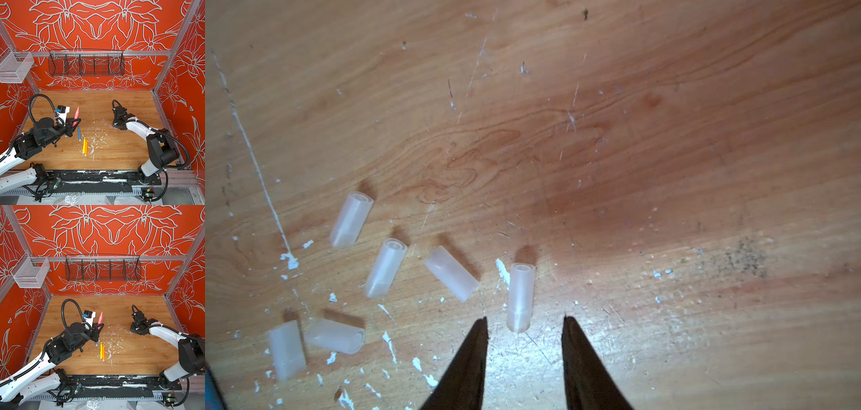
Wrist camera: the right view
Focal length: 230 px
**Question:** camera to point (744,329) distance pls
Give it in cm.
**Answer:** ~13.1cm.

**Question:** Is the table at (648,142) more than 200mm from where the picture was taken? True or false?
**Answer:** False.

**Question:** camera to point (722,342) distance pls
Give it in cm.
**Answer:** ~13.3cm.

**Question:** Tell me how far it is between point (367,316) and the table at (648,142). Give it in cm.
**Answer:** ~22.4cm.

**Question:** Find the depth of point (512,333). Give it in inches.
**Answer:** ~6.0in.

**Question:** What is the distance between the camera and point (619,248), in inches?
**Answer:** ~5.5in.

